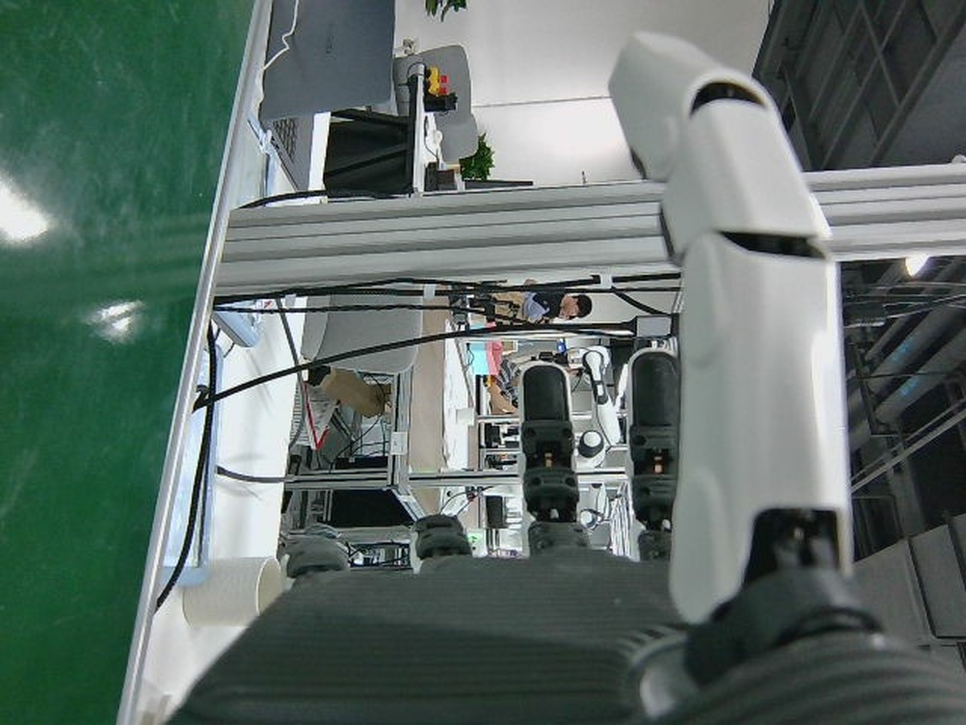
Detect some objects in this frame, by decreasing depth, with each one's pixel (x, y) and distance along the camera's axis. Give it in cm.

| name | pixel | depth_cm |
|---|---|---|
| gray laptop | [338, 56] | 116.2 |
| white paper roll | [234, 591] | 85.5 |
| aluminum profile beam | [871, 213] | 47.9 |

